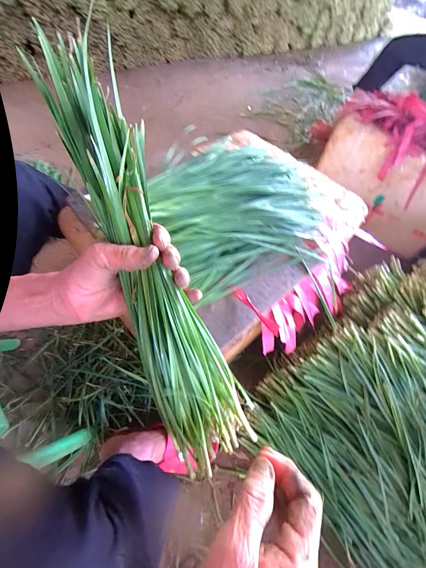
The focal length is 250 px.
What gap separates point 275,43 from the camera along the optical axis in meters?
1.781

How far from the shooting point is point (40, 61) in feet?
4.555

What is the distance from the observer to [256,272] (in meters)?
0.431

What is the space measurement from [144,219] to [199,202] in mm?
187

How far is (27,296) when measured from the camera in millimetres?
255

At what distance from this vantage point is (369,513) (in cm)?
46.5

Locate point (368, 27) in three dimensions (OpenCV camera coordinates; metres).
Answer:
(1.178, -1.944, 1.892)

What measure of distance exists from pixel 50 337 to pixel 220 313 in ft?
1.733

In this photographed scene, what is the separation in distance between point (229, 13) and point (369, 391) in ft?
7.113

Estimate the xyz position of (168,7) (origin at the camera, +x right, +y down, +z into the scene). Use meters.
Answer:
(-0.254, -1.582, 1.431)

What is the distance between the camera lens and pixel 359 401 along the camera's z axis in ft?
1.515

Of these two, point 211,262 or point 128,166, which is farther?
point 211,262

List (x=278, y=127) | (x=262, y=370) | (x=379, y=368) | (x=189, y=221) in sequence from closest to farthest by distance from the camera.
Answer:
1. (x=189, y=221)
2. (x=379, y=368)
3. (x=262, y=370)
4. (x=278, y=127)

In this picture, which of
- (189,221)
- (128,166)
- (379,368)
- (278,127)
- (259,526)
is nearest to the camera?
(259,526)

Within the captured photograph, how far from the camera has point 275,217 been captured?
438 millimetres

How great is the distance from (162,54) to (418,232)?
1.801 meters

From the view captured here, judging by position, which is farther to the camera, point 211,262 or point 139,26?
point 139,26

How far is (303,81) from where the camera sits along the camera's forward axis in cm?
157.2

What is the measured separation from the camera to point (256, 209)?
418 millimetres

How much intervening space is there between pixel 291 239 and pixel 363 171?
1.732ft

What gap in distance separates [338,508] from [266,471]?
1.468 ft

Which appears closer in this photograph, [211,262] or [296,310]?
[211,262]

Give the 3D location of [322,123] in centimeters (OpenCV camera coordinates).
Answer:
(55.0, -80.3, 125.3)
